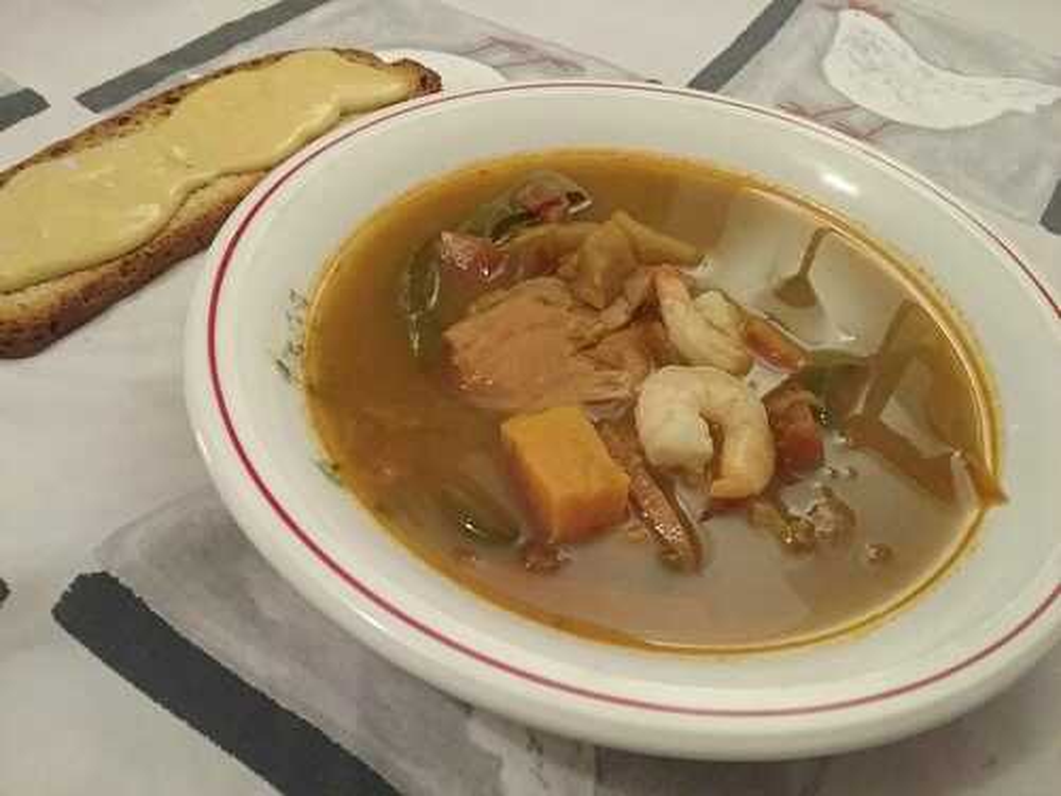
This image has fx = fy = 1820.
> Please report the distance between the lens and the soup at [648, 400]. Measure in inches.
16.5
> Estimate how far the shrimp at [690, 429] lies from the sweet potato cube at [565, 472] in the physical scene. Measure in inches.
1.4
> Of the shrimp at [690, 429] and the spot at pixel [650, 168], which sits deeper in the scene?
spot at pixel [650, 168]
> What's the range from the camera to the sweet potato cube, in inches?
15.6
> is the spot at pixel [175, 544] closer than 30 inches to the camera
Yep.
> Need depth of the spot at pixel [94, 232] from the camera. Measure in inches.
17.9
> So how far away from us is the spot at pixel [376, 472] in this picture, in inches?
15.7
